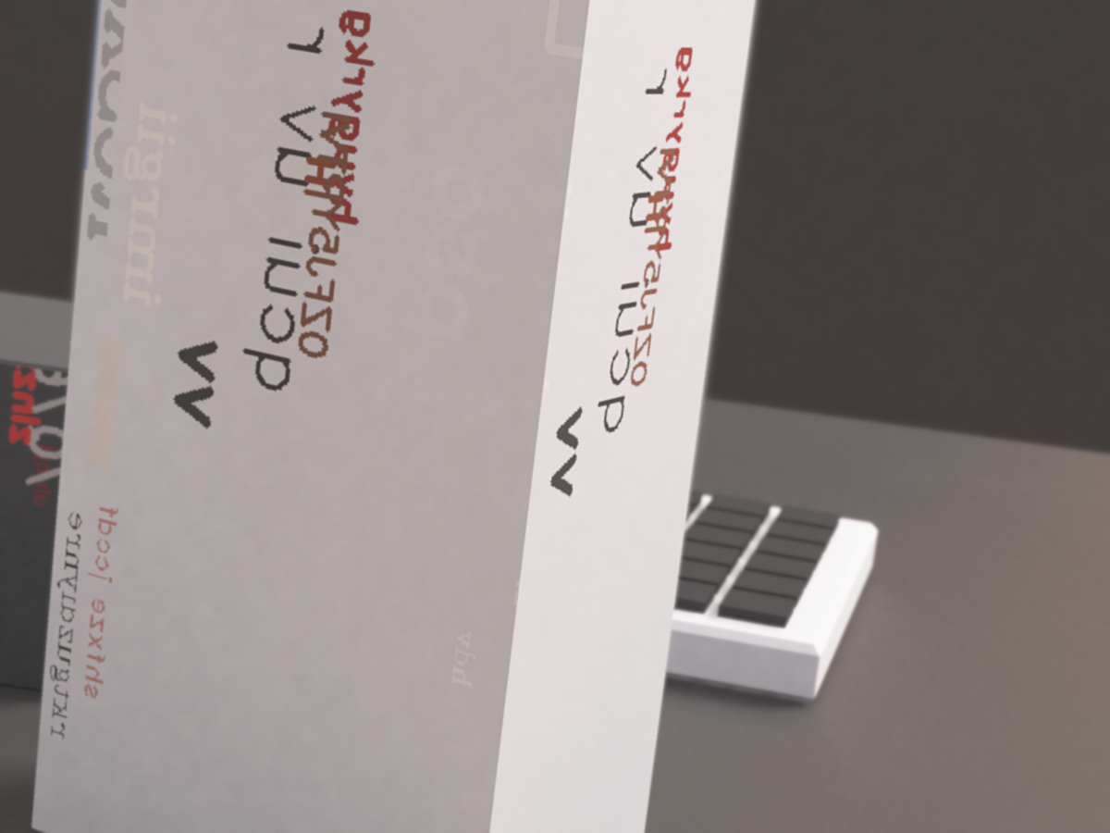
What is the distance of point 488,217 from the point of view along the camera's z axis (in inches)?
14.96

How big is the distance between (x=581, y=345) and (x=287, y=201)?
5.3 cm

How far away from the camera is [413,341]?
38.9cm

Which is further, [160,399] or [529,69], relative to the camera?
[160,399]

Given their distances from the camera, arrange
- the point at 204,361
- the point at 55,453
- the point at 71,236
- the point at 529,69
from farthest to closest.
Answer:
the point at 71,236, the point at 55,453, the point at 204,361, the point at 529,69

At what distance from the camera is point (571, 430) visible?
39.0 cm

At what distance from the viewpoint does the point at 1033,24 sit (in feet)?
3.667

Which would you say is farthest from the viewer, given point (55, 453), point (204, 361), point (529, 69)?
point (55, 453)

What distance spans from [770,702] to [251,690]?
7.14 inches

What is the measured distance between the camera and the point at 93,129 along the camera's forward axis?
414 mm

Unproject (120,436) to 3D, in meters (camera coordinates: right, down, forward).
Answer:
(-0.073, 0.003, 0.420)

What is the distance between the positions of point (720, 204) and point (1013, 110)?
73.4 cm

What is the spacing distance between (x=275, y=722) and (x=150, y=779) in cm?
2.9

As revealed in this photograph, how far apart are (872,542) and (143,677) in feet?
0.981

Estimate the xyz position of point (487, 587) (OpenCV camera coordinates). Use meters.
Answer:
(-0.010, 0.026, 0.388)

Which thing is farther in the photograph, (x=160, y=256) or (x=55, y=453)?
(x=55, y=453)

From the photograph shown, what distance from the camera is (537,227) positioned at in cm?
37.6

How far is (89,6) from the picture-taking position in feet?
3.815

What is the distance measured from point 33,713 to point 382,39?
0.181m

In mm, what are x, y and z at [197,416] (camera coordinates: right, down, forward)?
(-59, 0, 411)

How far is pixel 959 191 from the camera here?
3.725 feet

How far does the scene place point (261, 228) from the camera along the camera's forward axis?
1.314 ft

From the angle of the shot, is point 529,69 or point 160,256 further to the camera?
point 160,256
